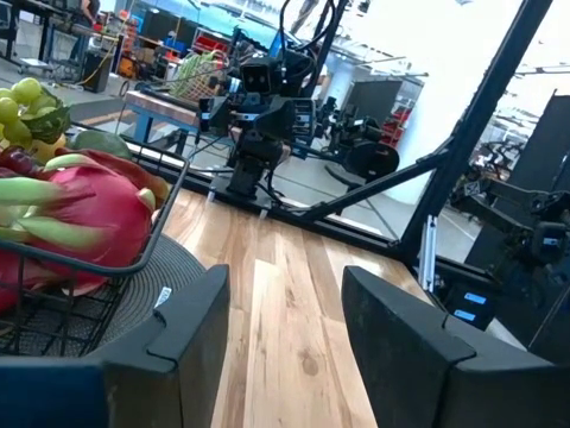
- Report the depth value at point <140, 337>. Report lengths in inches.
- It's roughly 2.5 inches from the lens.
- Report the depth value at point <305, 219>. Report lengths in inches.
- It's roughly 30.1 inches from the lens.
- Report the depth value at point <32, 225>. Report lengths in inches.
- It's roughly 8.3 inches from the lens.
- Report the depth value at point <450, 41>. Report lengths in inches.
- It's roughly 176.6 inches from the lens.
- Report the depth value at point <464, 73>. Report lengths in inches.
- It's roughly 179.6 inches from the lens.
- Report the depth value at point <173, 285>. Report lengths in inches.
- It's roughly 16.5 inches from the lens.
